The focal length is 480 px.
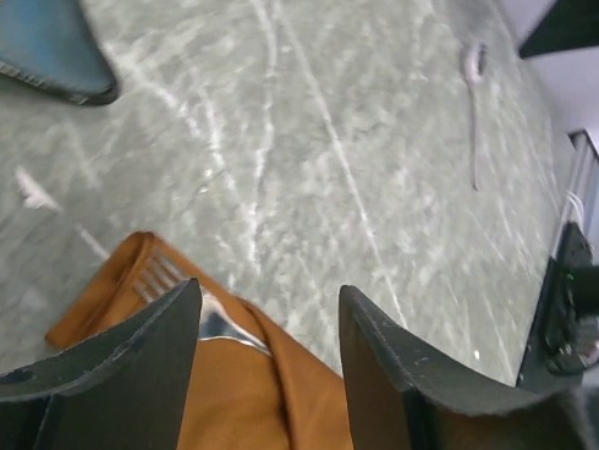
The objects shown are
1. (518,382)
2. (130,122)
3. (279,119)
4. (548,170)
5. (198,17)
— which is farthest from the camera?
(548,170)

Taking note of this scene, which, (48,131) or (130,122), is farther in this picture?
(130,122)

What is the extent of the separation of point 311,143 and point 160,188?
12.5cm

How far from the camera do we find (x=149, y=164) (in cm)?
25.9

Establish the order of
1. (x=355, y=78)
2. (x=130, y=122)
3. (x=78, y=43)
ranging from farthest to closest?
1. (x=355, y=78)
2. (x=130, y=122)
3. (x=78, y=43)

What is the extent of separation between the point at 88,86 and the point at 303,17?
0.209 meters

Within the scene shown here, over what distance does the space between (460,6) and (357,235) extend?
34.0 centimetres

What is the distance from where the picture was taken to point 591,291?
21.56 inches

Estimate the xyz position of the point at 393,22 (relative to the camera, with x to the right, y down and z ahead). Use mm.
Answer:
(86, -186, 445)

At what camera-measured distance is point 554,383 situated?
1.733 feet

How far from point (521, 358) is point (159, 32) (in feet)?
1.489

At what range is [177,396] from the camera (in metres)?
0.120

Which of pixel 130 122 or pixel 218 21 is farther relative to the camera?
pixel 218 21

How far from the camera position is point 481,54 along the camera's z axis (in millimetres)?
554

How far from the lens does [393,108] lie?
1.375 feet

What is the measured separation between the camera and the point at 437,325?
407mm

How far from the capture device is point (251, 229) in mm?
296

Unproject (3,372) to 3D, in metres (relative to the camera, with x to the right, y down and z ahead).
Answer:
(-0.126, 0.063, 0.196)

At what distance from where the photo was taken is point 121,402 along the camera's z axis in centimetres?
8.1

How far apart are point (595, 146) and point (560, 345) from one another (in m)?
0.373

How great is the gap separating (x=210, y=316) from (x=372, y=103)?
236 millimetres

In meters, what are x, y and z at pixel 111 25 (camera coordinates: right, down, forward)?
(-0.102, -0.109, 0.259)

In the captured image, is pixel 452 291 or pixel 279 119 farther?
pixel 452 291
